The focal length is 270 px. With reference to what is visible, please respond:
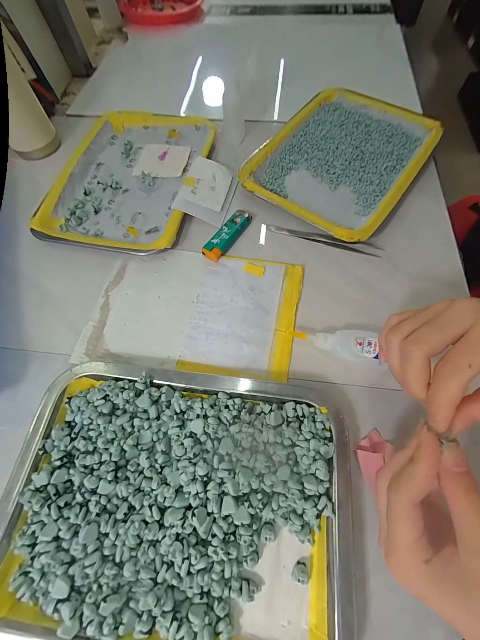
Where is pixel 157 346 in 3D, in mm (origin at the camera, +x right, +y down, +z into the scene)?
(-84, 27, 273)

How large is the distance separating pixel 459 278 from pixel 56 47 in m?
0.766

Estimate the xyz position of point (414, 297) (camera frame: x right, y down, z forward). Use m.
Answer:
(0.185, -0.024, 0.285)

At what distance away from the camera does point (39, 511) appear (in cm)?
19.9

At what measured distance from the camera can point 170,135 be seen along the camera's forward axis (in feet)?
1.357

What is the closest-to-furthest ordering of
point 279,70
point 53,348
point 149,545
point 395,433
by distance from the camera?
point 149,545 → point 395,433 → point 53,348 → point 279,70

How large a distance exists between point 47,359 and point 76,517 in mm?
151

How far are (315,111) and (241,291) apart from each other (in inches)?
12.96

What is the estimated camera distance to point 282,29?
2.161 ft

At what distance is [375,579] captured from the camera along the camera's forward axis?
0.197 meters

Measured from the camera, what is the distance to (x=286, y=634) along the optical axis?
0.183 m

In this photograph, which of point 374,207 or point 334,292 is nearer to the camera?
point 334,292

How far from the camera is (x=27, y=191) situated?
410mm

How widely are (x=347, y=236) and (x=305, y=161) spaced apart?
150 millimetres

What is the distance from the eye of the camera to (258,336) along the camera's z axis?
0.888 ft

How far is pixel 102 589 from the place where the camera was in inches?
7.17

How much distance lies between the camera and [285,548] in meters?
0.203

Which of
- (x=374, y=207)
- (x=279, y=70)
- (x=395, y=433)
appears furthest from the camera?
(x=279, y=70)

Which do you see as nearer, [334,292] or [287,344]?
[287,344]

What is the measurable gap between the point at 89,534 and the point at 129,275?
237 mm

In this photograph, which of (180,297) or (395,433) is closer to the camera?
(395,433)

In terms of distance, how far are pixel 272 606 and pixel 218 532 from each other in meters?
0.063

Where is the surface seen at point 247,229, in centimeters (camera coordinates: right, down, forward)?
(1.0, -11.0, 32.7)
